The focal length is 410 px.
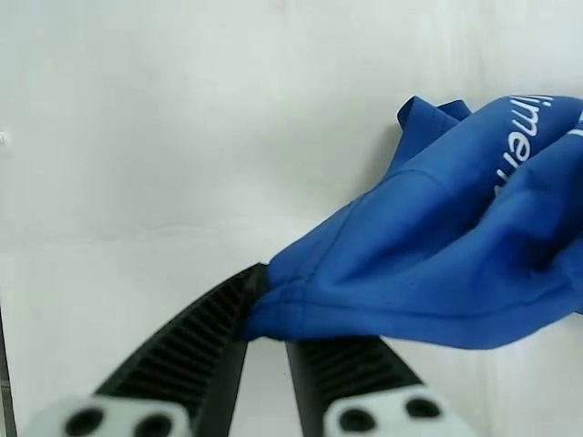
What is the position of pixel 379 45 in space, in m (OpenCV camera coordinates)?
(0.055, -0.109, 0.257)

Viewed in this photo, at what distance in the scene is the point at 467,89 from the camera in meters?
0.241

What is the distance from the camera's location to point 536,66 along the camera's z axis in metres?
0.229

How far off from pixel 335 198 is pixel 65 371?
285mm

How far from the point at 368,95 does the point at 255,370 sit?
0.674ft

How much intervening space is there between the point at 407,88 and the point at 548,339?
0.166 m

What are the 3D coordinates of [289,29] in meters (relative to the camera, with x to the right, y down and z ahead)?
(-0.001, -0.128, 0.276)

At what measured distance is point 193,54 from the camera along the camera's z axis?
0.302 metres

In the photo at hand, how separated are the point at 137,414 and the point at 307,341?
4.5cm

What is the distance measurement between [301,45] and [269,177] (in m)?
0.090

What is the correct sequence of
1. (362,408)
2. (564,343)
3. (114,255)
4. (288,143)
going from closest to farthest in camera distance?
(362,408) → (564,343) → (288,143) → (114,255)

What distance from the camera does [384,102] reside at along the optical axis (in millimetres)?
258

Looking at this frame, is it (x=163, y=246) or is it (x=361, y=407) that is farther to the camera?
(x=163, y=246)

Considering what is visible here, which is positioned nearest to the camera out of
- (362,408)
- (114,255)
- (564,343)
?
(362,408)

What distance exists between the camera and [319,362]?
97mm

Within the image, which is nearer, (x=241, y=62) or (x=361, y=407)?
(x=361, y=407)

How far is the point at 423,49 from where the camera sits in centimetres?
24.9

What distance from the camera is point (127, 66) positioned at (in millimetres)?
322

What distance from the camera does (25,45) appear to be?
35.7 centimetres

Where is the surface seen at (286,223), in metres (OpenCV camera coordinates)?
(-0.003, 0.002, 0.284)

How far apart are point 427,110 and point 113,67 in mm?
247

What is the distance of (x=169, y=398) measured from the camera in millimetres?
84

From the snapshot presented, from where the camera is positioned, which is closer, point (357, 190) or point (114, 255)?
point (357, 190)
